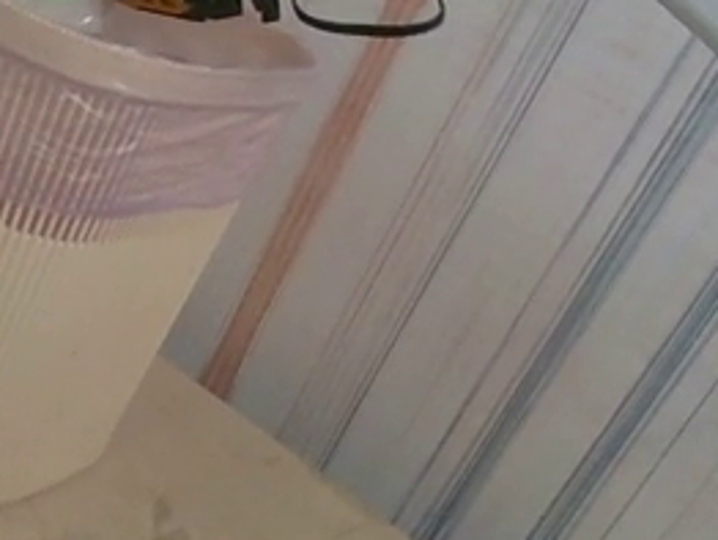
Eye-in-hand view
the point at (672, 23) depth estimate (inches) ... 29.6
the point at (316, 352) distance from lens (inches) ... 35.1
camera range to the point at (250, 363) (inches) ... 36.2
